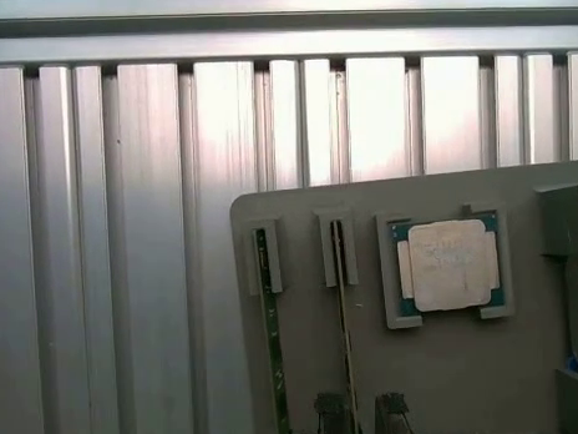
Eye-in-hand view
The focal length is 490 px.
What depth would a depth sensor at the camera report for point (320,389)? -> 24.7 cm
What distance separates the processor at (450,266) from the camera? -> 23.5 cm
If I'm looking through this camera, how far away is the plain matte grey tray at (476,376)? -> 24.4 cm
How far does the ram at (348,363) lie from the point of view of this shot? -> 23.3 cm
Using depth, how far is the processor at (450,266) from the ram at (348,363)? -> 6.9 cm
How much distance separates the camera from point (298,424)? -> 24.5 cm
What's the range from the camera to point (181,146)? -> 26.9 cm
